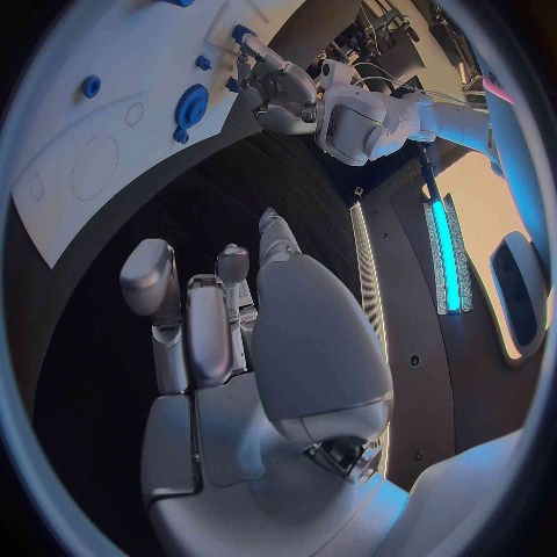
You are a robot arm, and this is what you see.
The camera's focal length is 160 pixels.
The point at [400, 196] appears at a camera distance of one hundred fifty-seven centimetres.
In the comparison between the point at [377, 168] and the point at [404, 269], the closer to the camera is the point at [404, 269].
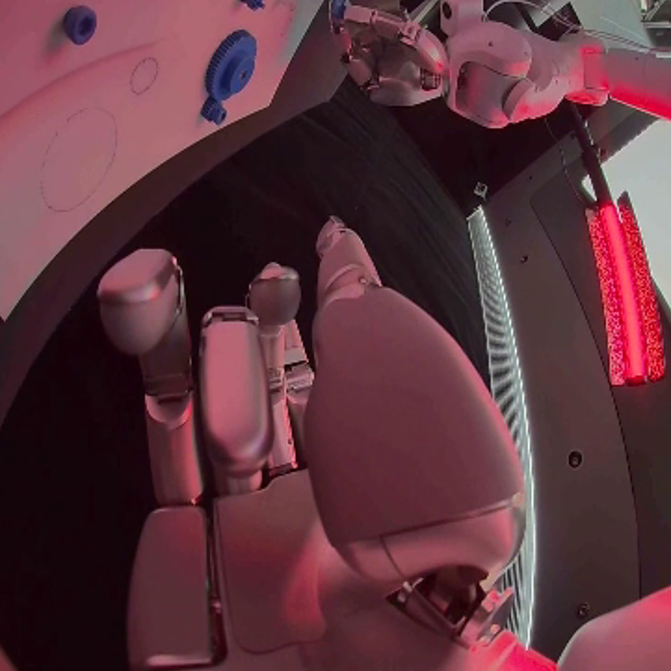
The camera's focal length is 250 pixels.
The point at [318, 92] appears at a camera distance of fifty-one centimetres.
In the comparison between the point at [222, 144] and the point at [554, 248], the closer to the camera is the point at [222, 144].
